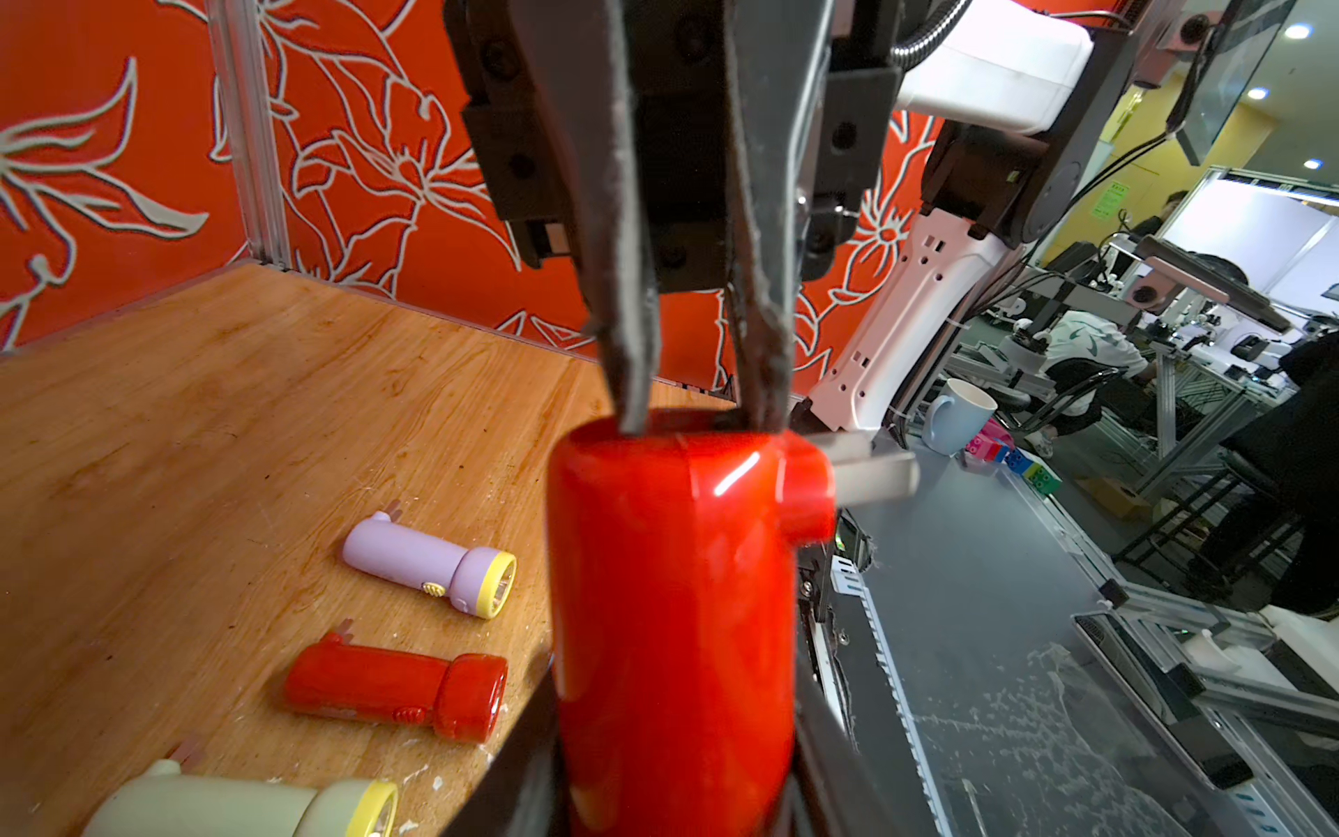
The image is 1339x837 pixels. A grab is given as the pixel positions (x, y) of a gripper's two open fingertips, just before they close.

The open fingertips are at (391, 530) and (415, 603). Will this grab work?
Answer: No

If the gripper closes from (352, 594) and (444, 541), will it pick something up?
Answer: Yes

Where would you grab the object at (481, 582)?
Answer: [[411, 621], [469, 545]]

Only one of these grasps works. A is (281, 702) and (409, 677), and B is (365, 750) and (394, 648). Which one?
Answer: B

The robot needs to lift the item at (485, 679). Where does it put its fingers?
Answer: [[365, 766], [439, 644]]

